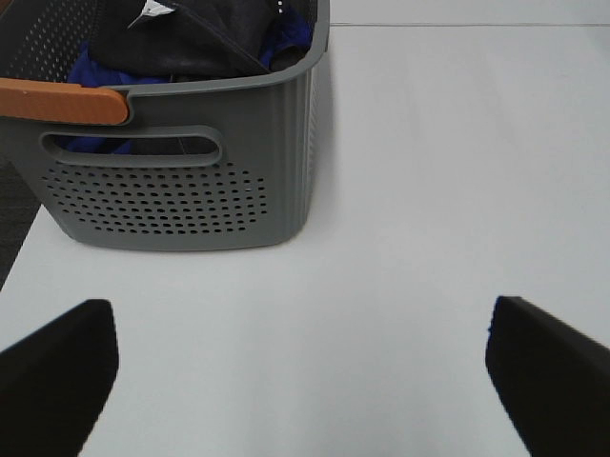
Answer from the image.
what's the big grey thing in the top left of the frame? a perforated plastic basket
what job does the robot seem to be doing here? probably handling laundry
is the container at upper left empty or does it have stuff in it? has stuff in it
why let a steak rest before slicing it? Resting helps the meat hold onto its juices when you cut it.
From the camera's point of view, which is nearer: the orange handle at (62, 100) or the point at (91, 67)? In this photo, of the orange handle at (62, 100) and the point at (91, 67), the one closer to the camera is the orange handle.
